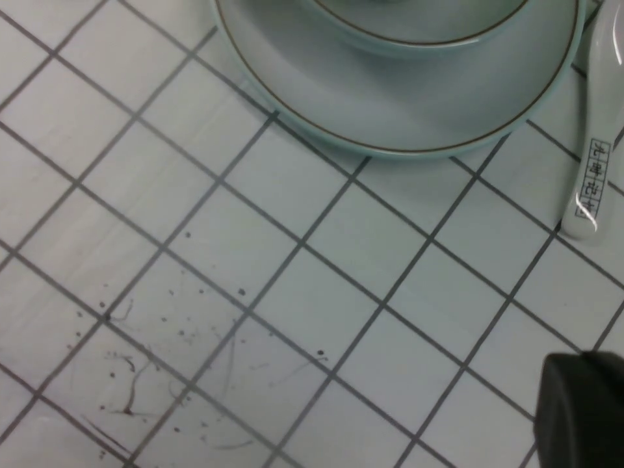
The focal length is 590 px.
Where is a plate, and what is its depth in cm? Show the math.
Location: (408, 109)
Opposite edges: (250, 79), (559, 79)
Span in pixels = 559 - 250 = 309 px
Physical span ≈ 14.4 cm
Distance from the camera = focal length * physical span / span in pixels = 590 * 14.4 / 309 = 27.5 cm
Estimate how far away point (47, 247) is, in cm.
25.9
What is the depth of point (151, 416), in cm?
25.4
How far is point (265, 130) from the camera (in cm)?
28.0
